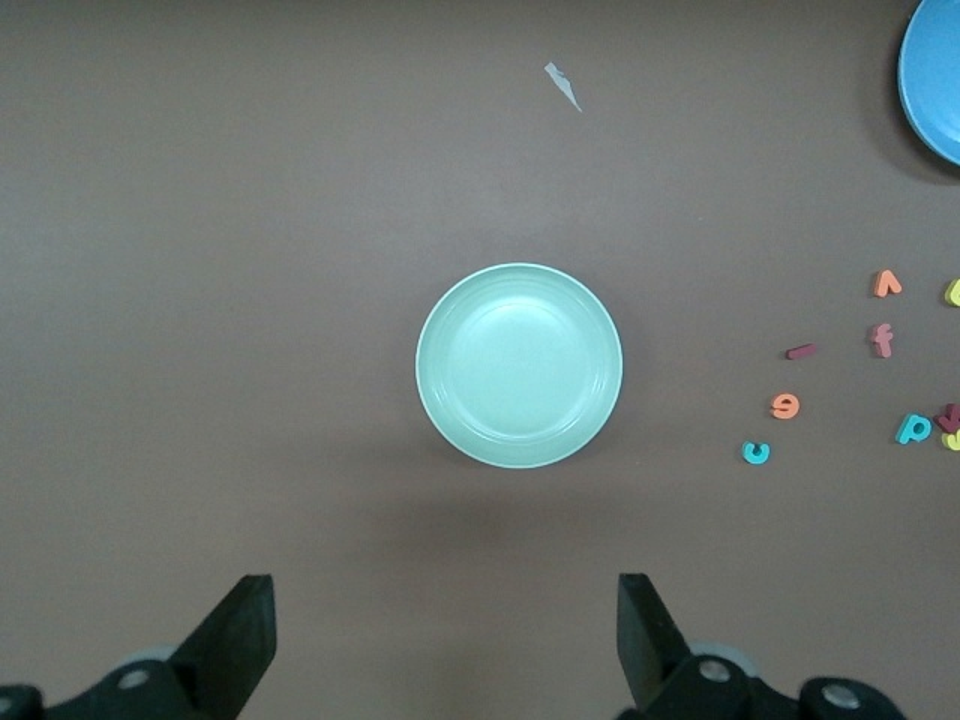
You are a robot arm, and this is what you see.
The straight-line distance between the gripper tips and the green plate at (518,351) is 416 millimeters.
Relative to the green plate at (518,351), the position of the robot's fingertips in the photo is lower.
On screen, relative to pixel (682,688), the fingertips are higher.
